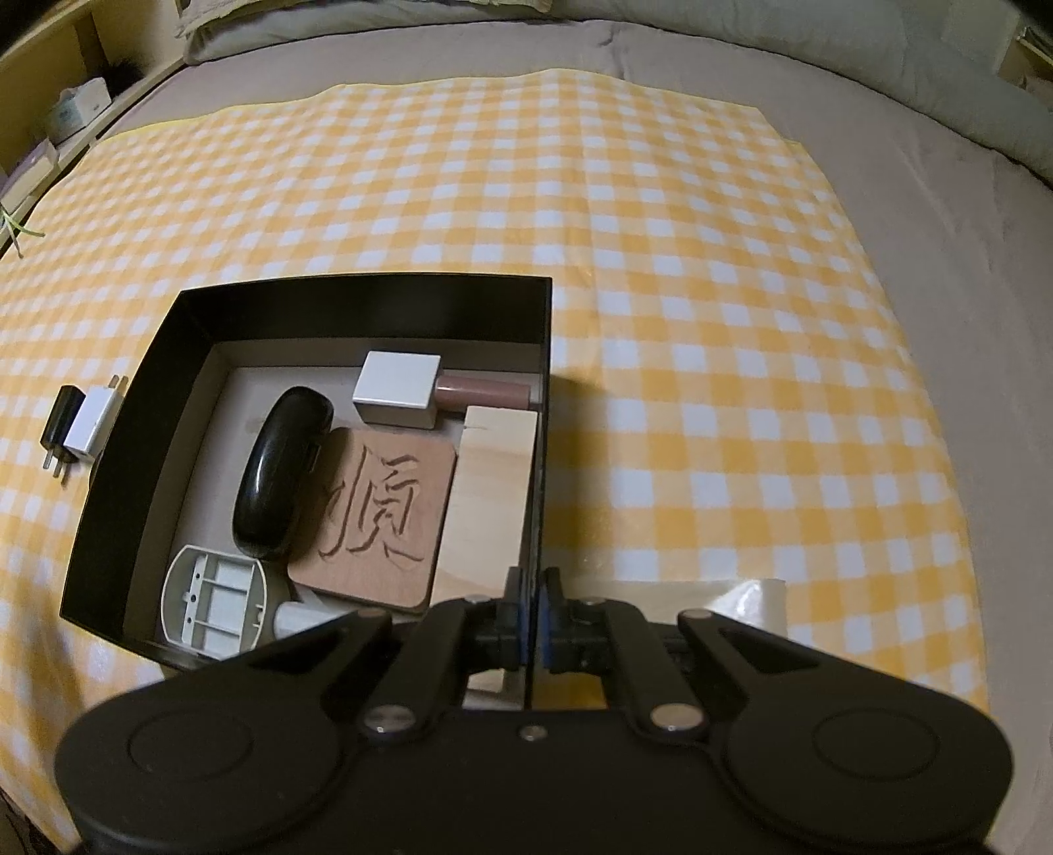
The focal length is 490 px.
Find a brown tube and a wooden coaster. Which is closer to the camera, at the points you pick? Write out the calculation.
Brown tube: at (455, 393), depth ~ 23.4 cm
Wooden coaster: at (370, 523), depth ~ 20.0 cm
Depths: 20.0 < 23.4
Closer: wooden coaster
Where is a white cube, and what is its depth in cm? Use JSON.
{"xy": [396, 384], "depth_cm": 23.2}
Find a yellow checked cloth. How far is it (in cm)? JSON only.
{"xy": [744, 419], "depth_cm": 25.4}
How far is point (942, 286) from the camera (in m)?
0.330
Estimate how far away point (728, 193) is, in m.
0.355
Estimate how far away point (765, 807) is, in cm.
3.8
